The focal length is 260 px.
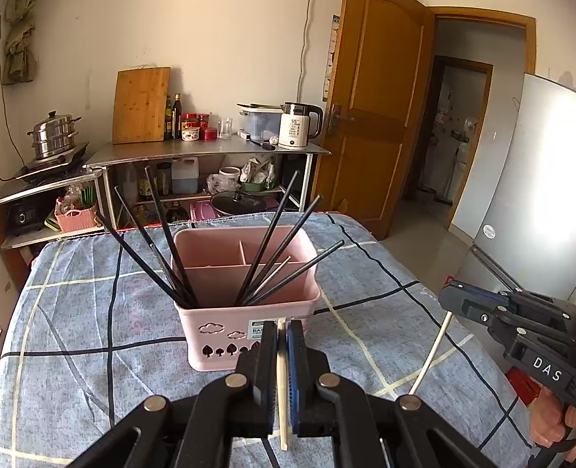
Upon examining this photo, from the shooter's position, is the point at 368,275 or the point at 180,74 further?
the point at 180,74

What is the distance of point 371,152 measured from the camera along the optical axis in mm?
1586

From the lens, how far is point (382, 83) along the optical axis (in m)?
1.34

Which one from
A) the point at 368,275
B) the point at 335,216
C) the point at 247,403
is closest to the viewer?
the point at 247,403

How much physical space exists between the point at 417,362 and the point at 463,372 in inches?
3.53

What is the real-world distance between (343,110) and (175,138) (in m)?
0.96

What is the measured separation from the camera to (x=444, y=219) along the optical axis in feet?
9.49

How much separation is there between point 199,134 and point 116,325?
4.258ft

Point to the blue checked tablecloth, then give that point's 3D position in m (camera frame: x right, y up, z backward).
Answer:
(70,376), at (-0.273, -0.168, -0.205)

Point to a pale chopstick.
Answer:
(282, 398)

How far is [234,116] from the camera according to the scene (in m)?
1.46

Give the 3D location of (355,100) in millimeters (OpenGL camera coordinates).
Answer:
(390, 778, -1346)

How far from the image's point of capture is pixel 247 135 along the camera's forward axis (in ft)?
4.59

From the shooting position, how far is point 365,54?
1204 millimetres

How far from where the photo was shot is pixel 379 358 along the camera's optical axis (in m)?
0.31

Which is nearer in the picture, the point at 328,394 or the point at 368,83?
the point at 328,394

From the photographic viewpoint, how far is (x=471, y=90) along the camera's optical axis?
2299 millimetres

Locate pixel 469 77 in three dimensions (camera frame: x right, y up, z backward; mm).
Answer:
(2170, 1948, -2168)

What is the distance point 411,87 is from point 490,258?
1253mm
